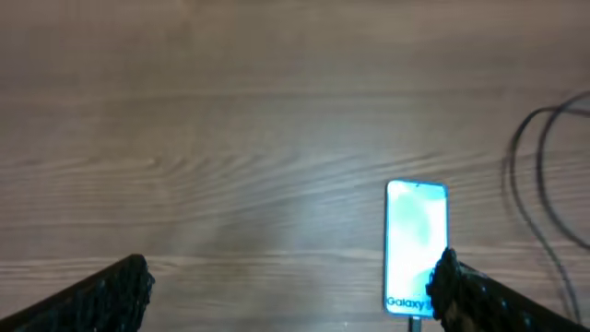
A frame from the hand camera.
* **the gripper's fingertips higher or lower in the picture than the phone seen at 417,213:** Lower.
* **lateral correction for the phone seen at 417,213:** Right.
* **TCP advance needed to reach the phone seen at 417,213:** 23.7 cm.
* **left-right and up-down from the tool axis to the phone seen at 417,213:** 15.1 cm to the right and 14.3 cm down.
